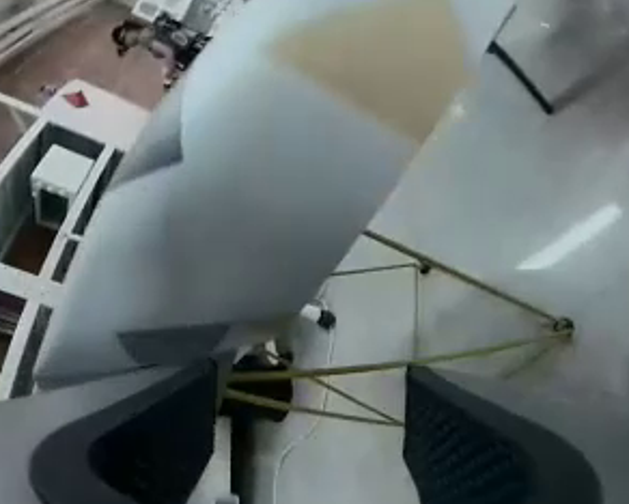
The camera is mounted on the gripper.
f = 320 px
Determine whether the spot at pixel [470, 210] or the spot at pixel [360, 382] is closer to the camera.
The spot at pixel [470, 210], it seems.

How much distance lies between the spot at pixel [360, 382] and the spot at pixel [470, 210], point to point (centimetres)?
~58.6 centimeters

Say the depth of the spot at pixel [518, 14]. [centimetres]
The camera is 76.1 centimeters from the spot at pixel [518, 14].

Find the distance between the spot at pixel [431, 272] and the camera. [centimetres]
85.5 centimeters, roughly.

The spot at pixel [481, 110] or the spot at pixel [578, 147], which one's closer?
That would be the spot at pixel [578, 147].

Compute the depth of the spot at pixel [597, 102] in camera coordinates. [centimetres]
I'd say 55.3 centimeters.

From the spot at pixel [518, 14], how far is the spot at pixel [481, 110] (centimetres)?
Straight line: 36.8 centimeters.

